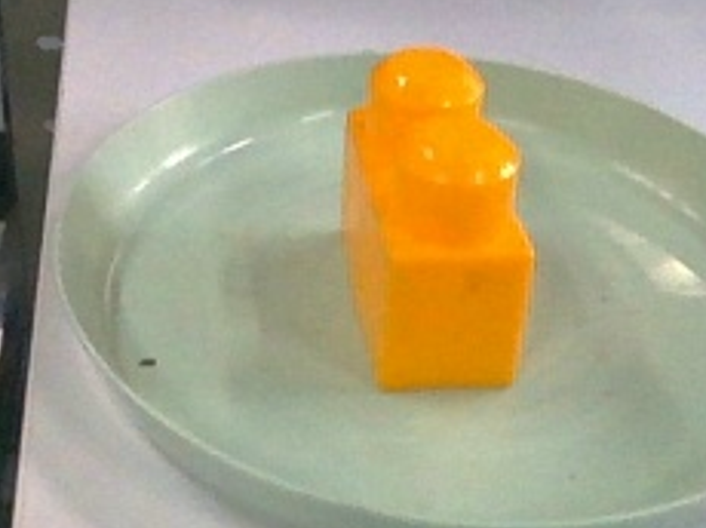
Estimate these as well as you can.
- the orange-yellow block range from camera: 0.258 m
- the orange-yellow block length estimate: 0.076 m
